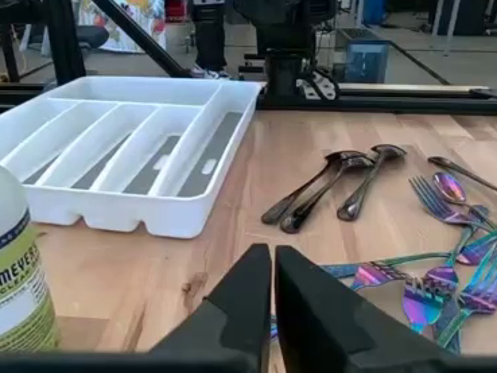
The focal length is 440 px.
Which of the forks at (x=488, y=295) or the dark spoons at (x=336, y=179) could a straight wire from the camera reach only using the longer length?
the dark spoons
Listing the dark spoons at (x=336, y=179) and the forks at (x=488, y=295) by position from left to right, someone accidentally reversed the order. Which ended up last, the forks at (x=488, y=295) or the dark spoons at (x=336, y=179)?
the dark spoons
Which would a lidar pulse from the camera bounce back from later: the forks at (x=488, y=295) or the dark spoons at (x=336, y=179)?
the dark spoons
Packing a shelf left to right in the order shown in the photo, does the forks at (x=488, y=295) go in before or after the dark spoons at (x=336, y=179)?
after
